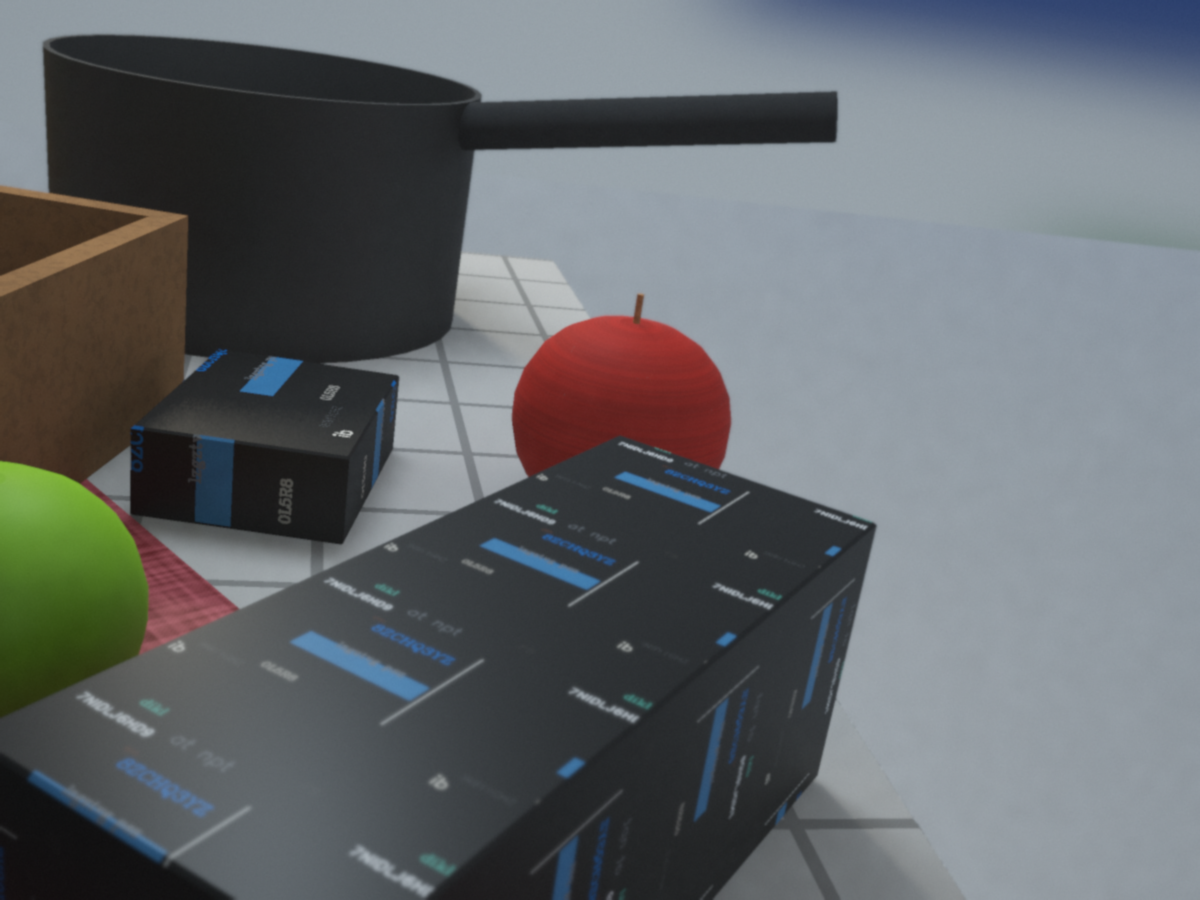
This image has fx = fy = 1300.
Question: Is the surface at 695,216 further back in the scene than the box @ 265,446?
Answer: Yep

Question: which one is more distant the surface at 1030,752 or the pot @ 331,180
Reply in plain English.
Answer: Farther: the surface at 1030,752

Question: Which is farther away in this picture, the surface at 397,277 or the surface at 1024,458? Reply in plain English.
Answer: That would be the surface at 1024,458.

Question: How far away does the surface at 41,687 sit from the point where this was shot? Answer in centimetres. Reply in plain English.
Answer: Around 26.7cm.

